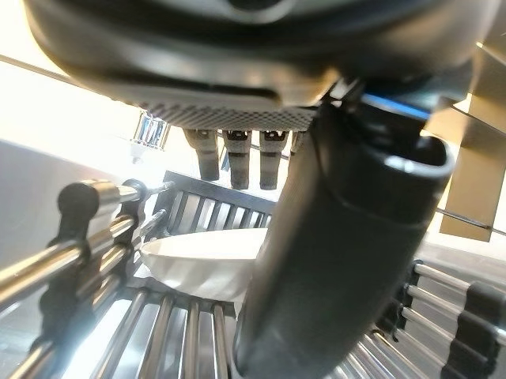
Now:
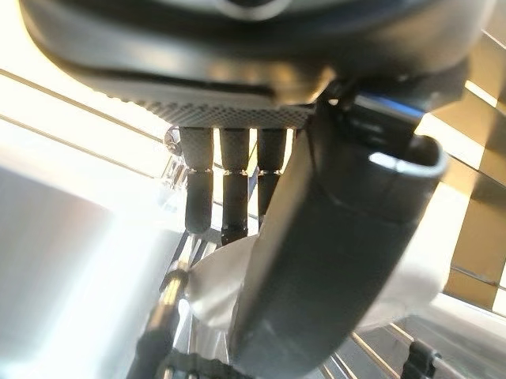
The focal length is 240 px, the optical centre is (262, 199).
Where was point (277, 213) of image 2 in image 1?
on the gripper
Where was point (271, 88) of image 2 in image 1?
on the gripper
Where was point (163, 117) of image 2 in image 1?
on the gripper
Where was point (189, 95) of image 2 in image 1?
on the gripper
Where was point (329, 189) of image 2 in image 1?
on the gripper
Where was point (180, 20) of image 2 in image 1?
on the gripper
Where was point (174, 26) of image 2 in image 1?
on the gripper
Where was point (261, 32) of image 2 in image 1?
on the gripper
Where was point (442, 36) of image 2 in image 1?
on the gripper
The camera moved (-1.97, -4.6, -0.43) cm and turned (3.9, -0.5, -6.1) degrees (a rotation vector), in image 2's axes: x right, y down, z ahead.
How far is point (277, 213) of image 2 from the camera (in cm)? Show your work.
Same point in image 1: it moves with the camera, so can't triangulate
Depth: about 6.3 cm
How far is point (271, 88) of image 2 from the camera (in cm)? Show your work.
Same point in image 1: it moves with the camera, so can't triangulate
Depth: about 6.0 cm
